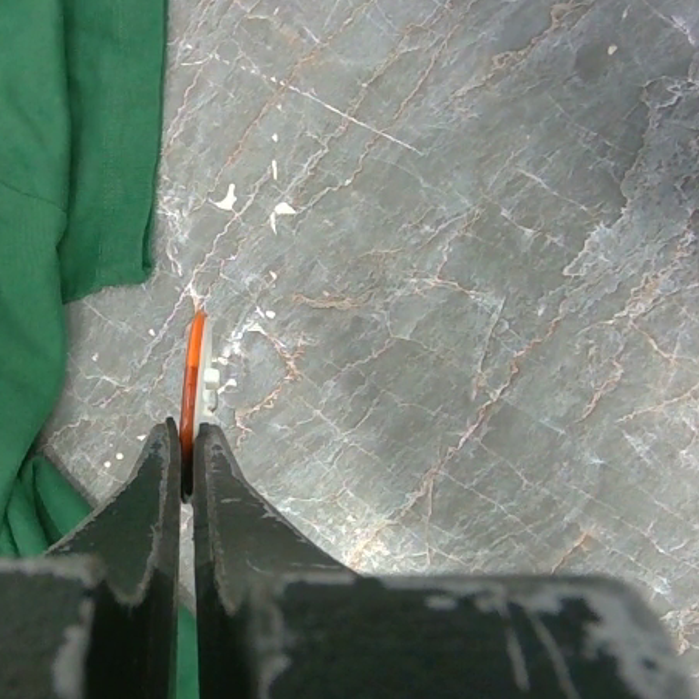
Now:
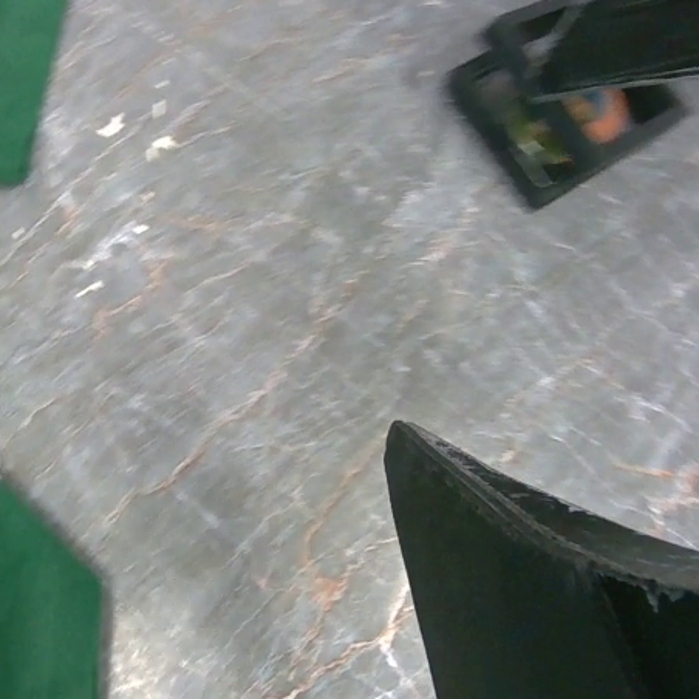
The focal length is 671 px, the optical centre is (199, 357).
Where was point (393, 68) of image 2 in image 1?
[562, 54]
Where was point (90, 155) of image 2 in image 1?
[210, 235]
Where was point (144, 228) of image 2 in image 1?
[274, 312]
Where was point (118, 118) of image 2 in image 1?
[232, 189]
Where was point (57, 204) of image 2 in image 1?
[185, 296]
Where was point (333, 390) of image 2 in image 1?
[505, 489]
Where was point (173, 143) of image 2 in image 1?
[295, 207]
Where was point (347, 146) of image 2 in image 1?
[505, 175]
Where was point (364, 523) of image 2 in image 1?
hidden
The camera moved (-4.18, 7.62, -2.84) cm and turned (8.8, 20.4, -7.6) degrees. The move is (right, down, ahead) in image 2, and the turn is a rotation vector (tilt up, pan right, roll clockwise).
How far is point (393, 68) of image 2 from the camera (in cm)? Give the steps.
Same point in image 1: (562, 54)
Lens distortion: small
With the camera's turn undone = (562, 54) rotated by (-8.8, -20.4, 7.6) degrees = (308, 226)
Shift in y = 226 − 68 = 158 px
Pixels from centre = 226 − 357 = -131 px
Depth = (focal length × move down − pixels from centre × move ahead) / shift = (671 × 7.62 − (-131) × (-2.84)) / 158 = (5113.02 − 372.04) / 158 = 4740.98 / 158 = 30.0 cm
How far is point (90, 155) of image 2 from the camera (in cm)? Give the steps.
Same point in image 1: (210, 235)
Lens distortion: small
With the camera's turn undone = (210, 235) rotated by (-8.8, -20.4, 7.6) degrees = (-26, 322)
Shift in y = 322 − 155 = 167 px
Pixels from centre = 322 − 357 = -35 px
Depth = (focal length × move down − pixels from centre × move ahead) / shift = (671 × 7.62 − (-35) × (-2.84)) / 167 = (5113.02 − 99.4) / 167 = 5013.62 / 167 = 30.0 cm
